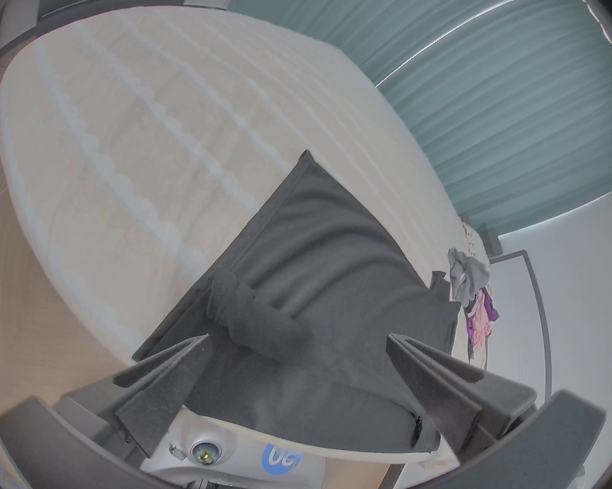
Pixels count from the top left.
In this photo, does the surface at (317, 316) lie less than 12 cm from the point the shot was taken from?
No.
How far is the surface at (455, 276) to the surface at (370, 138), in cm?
51.7
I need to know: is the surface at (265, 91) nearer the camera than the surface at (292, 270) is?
No.
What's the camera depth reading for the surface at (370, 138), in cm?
44.7
